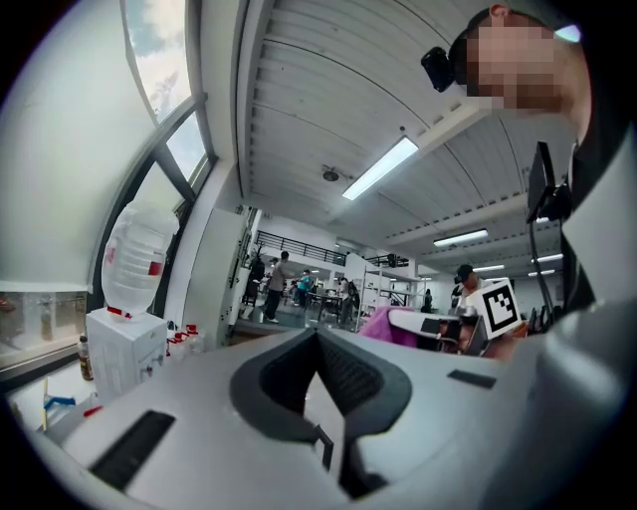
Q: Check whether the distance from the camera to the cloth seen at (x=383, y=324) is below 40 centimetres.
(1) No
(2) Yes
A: (2)
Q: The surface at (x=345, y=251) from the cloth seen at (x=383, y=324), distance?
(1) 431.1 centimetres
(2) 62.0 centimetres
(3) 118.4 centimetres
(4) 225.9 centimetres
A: (1)
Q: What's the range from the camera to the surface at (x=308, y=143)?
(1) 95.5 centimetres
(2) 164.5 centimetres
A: (2)
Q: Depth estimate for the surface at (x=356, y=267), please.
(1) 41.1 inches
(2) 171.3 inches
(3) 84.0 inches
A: (2)
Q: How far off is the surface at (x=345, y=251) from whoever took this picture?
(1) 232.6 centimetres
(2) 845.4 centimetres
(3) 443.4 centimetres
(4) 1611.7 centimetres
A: (3)
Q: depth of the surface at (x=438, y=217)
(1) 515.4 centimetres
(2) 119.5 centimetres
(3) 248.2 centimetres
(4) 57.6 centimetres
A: (3)
